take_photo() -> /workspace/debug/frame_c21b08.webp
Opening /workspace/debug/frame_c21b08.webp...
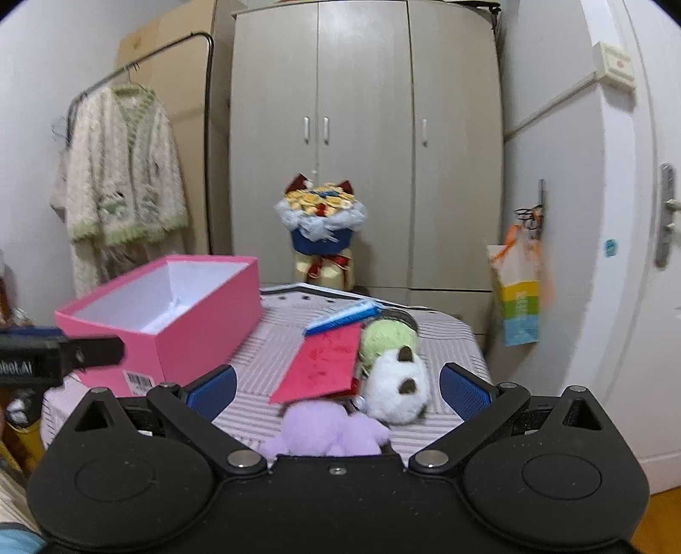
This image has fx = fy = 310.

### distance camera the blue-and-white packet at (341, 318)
0.472 metres

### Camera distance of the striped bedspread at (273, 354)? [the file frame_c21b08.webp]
0.460 metres

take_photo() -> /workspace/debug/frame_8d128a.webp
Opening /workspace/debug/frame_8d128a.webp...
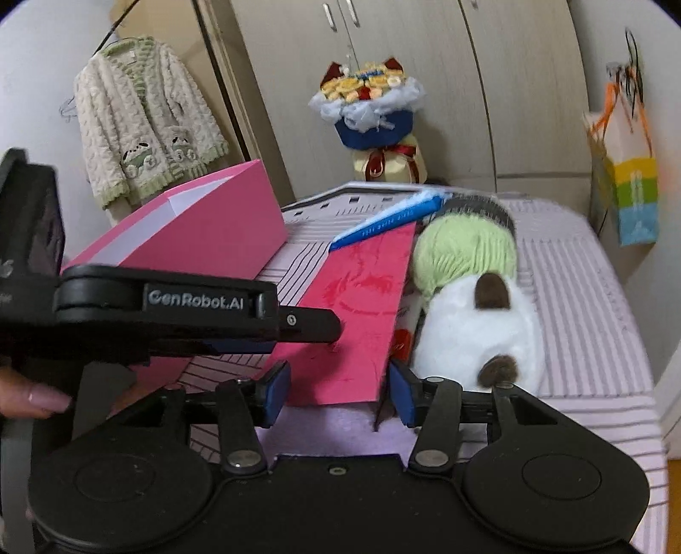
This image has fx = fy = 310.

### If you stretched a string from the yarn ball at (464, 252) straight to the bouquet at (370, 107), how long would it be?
0.583 metres

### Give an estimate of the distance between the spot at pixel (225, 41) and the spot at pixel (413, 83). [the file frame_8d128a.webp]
0.862 metres

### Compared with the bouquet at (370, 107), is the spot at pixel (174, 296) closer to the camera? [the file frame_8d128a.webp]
Yep

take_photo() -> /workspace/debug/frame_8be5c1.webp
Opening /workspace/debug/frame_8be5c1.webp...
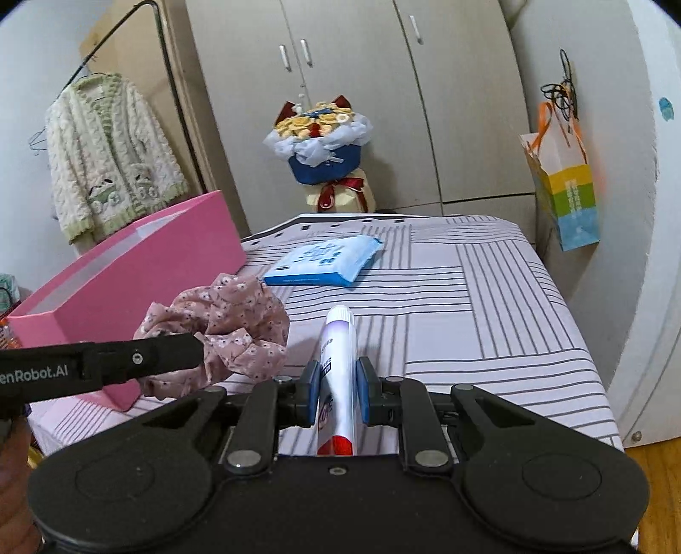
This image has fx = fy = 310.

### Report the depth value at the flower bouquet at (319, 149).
0.713 metres

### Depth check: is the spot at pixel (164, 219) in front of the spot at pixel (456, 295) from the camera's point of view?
Nope

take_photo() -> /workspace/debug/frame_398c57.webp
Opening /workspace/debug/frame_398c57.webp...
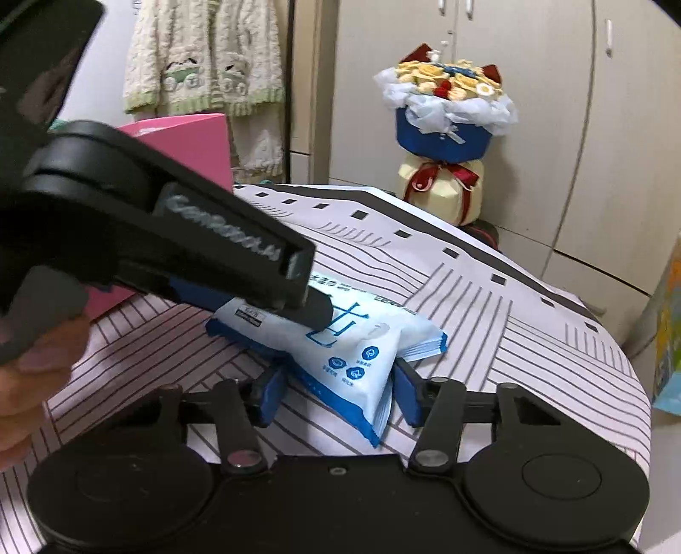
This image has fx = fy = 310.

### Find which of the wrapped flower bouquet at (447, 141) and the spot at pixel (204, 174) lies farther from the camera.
The wrapped flower bouquet at (447, 141)

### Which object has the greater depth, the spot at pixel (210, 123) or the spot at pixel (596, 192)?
The spot at pixel (596, 192)

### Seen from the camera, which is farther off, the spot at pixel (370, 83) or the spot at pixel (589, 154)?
The spot at pixel (370, 83)

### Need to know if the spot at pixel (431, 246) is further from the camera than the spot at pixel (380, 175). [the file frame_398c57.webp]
Nope

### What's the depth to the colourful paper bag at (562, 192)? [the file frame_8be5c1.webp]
0.493 metres

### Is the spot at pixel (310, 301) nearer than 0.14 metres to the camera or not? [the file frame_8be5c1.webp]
Nope

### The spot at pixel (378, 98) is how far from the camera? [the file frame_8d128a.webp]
0.608 metres

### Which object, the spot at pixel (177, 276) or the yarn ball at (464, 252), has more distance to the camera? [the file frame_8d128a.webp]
The yarn ball at (464, 252)

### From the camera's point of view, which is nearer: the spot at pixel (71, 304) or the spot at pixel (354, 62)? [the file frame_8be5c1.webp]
The spot at pixel (71, 304)

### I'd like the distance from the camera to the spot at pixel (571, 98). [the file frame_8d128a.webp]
0.604 metres

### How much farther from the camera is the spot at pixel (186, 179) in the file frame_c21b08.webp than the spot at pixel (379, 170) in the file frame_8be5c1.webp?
0.287 metres

